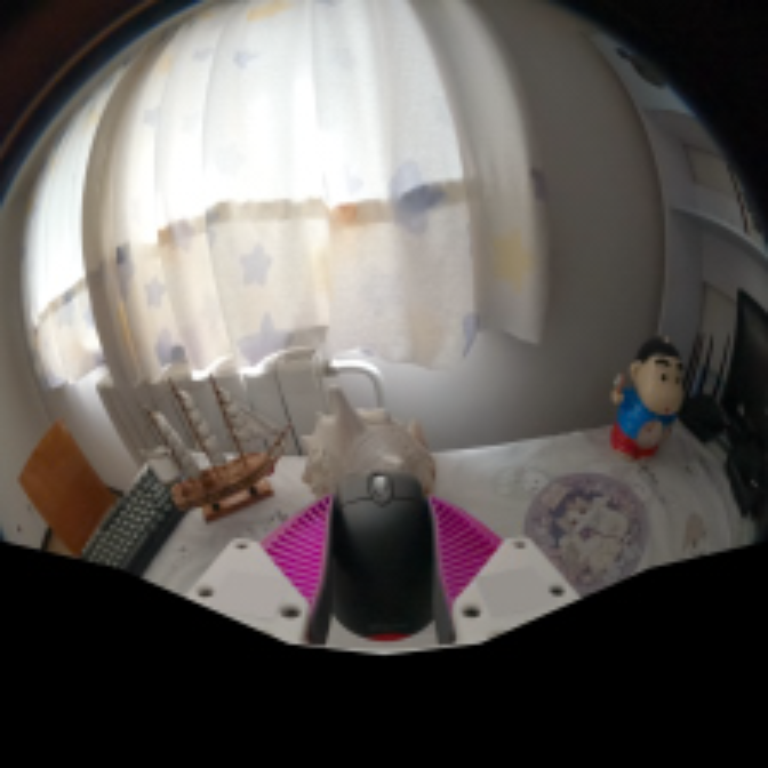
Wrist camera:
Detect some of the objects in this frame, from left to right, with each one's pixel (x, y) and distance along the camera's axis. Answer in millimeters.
- wooden model ship: [217, 488]; 364 mm
- large seashell: [344, 440]; 354 mm
- round purple patterned mat: [591, 526]; 319 mm

